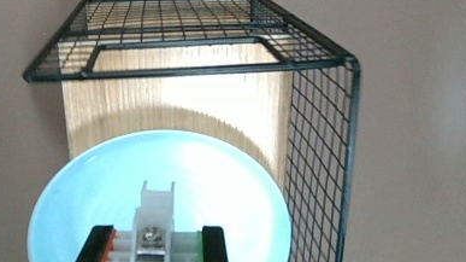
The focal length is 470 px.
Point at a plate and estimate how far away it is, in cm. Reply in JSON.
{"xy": [223, 190], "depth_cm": 32.8}
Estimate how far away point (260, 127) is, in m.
0.327
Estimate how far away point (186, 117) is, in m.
0.320
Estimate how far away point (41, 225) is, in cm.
32.3
